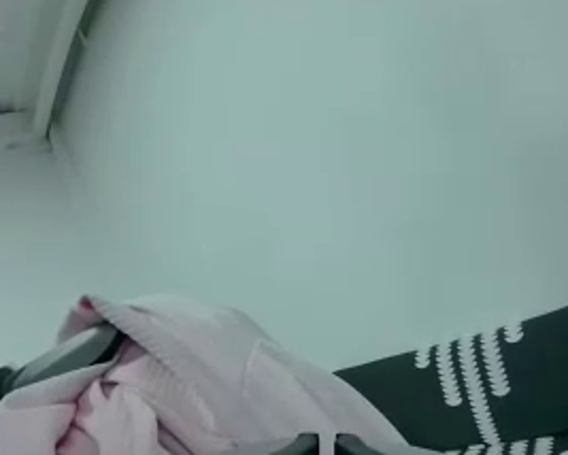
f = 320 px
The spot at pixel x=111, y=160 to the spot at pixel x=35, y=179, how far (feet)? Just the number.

2.6

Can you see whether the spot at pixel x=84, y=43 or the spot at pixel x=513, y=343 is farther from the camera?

spot at pixel x=84, y=43

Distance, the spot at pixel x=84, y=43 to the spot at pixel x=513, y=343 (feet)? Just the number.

8.2

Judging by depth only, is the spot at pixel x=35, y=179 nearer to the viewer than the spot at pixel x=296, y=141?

No

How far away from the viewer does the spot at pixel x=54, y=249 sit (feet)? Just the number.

6.0

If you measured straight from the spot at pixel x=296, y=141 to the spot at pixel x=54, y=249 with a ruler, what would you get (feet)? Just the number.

5.7

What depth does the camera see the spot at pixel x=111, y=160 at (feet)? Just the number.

5.5

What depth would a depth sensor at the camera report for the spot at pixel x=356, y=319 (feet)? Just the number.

3.2

